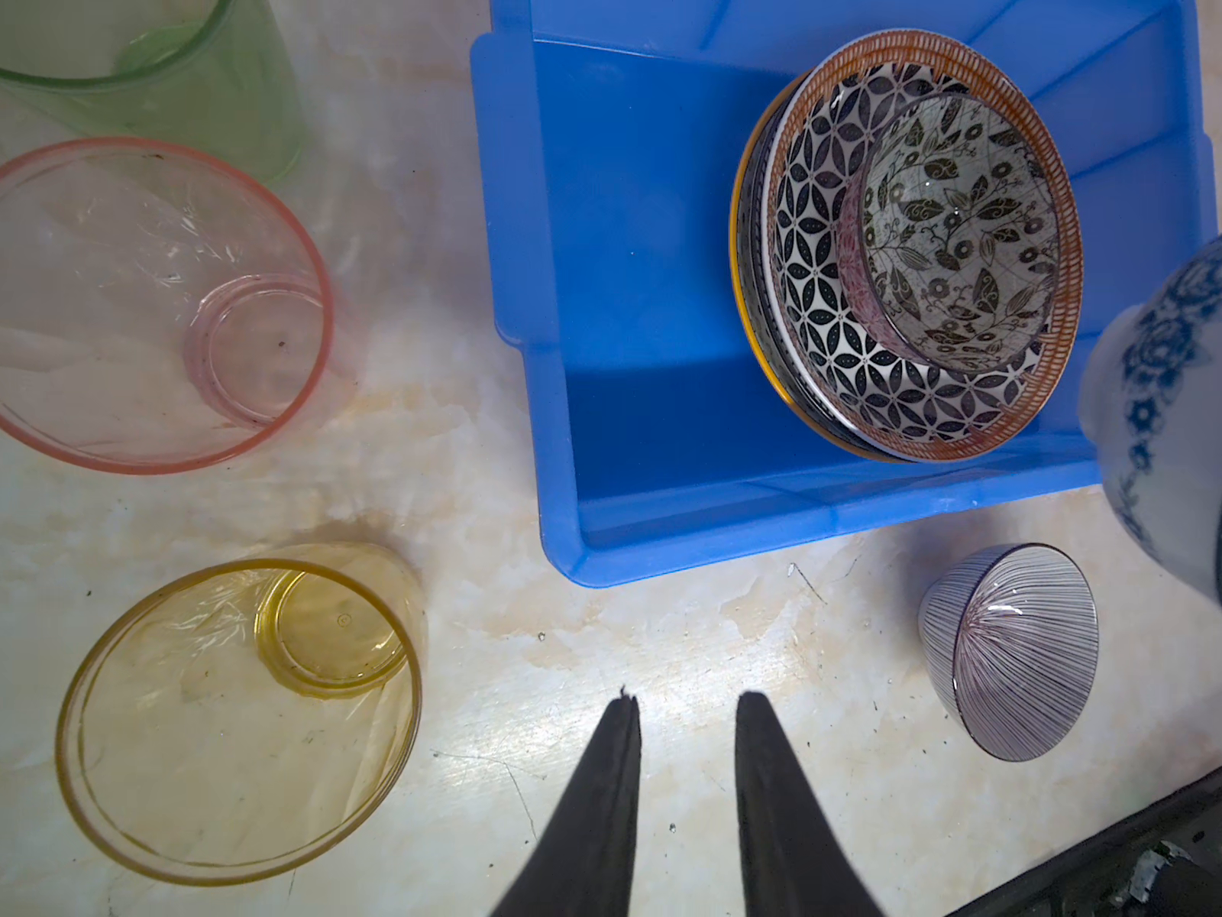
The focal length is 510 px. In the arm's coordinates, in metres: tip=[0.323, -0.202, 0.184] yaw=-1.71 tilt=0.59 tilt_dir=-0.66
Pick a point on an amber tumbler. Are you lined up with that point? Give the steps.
Amber tumbler: at (244, 715)
Spot straight below the gripper: (566, 562)
Offset right in the picture ≈ -0.124 m
Offset up in the picture ≈ -0.045 m
Picture right, in the arm's axes = (cos(yaw), sin(yaw)) = (cos(-1.71), sin(-1.71)) = (-0.139, -0.990)
Picture up, in the arm's axes = (-sin(yaw), cos(yaw)) = (0.990, -0.139)
Move = offset right · picture right + offset up · picture up = -0.124 · (-0.139, -0.990) + (-0.045) · (0.990, -0.139) = (-0.027, 0.129) m
Target = tip + move = (0.323, -0.202) + (-0.027, 0.129) = (0.296, -0.073) m
Length of the move = √((-0.027)² + 0.129²) = 0.132 m
Lined up (within 0.02 m)? 0.132 ≥ 0.02, so no
